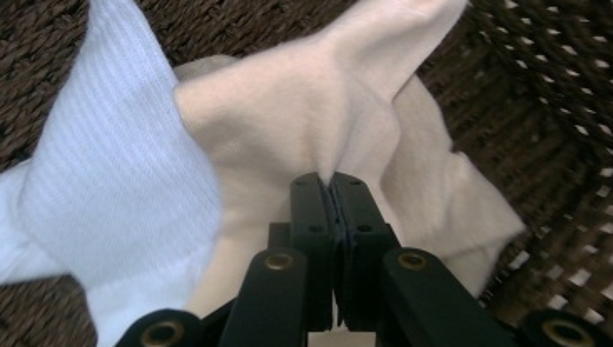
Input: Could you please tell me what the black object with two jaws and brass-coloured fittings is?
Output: A robotic gripper
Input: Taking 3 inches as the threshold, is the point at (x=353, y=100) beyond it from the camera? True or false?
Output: True
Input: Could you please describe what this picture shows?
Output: A black gripper is holding or touching a cream-coloured cloth item, with a pale blue ribbed one beside it, on a dark brown woven surface.
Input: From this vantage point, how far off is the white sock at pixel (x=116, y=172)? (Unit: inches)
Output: It's about 4.6 inches away.
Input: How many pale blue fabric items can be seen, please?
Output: One
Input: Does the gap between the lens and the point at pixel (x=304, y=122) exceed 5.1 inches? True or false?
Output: False
